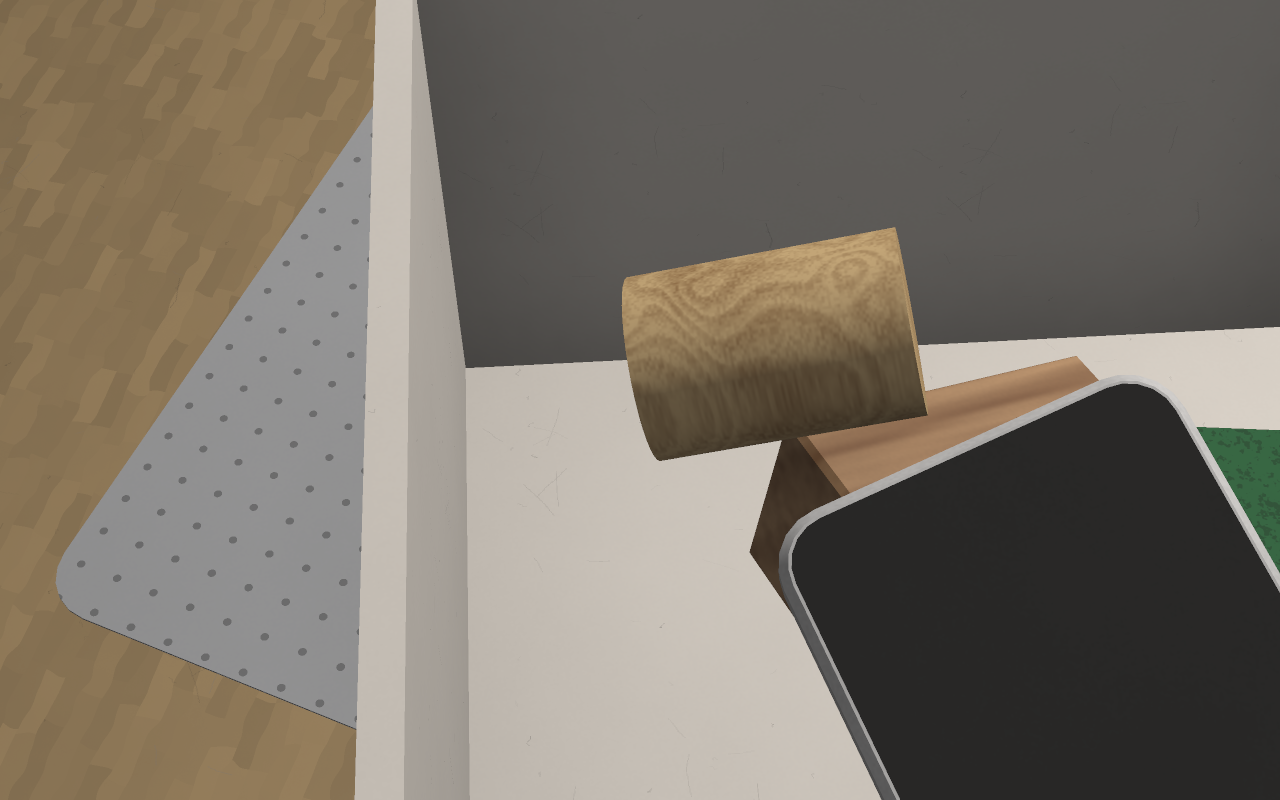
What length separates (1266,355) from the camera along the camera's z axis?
1.430ft

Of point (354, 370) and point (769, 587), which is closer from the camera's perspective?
point (769, 587)

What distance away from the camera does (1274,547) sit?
36.9cm

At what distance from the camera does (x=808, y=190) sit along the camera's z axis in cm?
39.3

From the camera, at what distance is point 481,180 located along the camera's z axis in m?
0.38

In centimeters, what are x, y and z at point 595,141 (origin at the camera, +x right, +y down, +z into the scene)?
(-0.9, -5.0, 37.7)

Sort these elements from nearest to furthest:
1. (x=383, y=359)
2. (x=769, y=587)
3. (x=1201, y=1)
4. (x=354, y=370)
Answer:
1. (x=383, y=359)
2. (x=1201, y=1)
3. (x=769, y=587)
4. (x=354, y=370)

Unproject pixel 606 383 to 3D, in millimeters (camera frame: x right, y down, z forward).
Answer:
(-7, -4, 432)

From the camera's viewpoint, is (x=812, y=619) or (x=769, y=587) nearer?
(x=812, y=619)

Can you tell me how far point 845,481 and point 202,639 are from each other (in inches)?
5.92

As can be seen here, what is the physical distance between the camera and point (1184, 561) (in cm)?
29.7

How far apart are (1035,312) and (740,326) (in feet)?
0.47

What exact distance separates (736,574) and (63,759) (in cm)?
73.1

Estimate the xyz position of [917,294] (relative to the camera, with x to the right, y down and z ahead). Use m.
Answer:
(0.060, -0.023, 0.423)

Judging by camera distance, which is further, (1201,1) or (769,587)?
(769,587)

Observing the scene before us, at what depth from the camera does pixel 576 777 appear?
378mm

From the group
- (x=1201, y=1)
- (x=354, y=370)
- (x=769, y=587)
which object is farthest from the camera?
(x=354, y=370)

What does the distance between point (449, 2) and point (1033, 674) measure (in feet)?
0.51

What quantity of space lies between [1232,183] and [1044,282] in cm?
4.5

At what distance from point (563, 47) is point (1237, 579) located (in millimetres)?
151

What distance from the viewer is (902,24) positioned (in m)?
0.36

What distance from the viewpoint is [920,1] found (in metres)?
0.35

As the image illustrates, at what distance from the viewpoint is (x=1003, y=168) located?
39.1 cm
